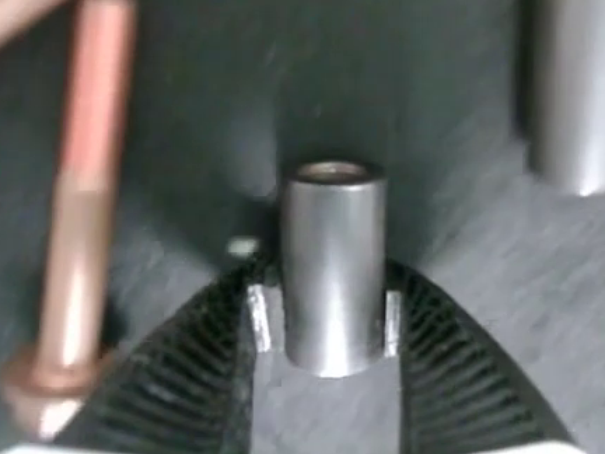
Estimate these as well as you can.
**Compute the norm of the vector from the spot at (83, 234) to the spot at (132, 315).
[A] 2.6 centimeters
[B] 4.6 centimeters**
[A] 2.6 centimeters

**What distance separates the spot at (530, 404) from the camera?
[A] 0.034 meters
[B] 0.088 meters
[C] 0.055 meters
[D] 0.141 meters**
[B] 0.088 meters

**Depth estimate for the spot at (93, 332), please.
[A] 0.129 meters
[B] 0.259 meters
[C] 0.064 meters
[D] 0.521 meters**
[A] 0.129 meters

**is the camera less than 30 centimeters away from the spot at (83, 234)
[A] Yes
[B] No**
[A] Yes

